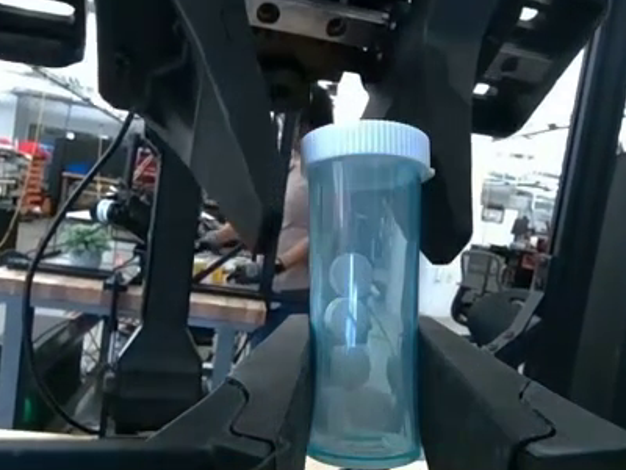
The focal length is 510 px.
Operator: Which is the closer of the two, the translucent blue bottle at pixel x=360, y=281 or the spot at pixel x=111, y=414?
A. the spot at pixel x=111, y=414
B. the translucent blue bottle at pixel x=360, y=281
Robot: B
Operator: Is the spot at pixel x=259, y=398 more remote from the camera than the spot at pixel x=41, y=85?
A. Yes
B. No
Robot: B
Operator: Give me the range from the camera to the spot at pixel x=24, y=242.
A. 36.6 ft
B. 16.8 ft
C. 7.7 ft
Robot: B
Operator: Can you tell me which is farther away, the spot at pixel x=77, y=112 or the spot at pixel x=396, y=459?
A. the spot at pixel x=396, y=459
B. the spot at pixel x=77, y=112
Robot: B
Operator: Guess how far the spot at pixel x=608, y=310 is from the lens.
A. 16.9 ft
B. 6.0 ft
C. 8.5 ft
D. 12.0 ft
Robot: C
